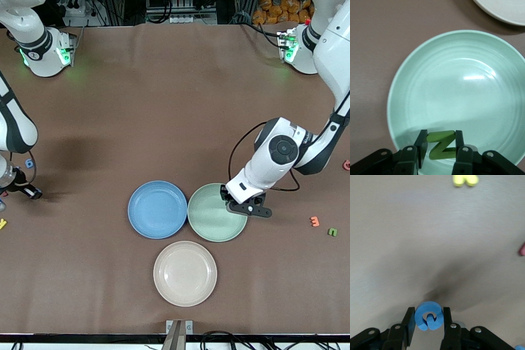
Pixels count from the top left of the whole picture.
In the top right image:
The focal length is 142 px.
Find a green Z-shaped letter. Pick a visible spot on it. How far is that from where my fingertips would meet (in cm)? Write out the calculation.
Where the fingertips would meet: at (441, 142), depth ≈ 16.4 cm
Green Z-shaped letter: at (441, 145), depth ≈ 15.3 cm
Ahead = object depth − fingertip depth = 15.3 − 16.4 = -1.1 cm
Right of the fingertips ≈ 0.1 cm
Down from the fingertips ≈ -0.1 cm
Total distance = √(ahead² + right² + down²) = √((-1.1)² + 0.1² + (-0.1)²) = 1.1 cm
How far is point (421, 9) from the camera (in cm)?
19.2
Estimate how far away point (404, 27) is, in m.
0.189
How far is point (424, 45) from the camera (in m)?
0.165
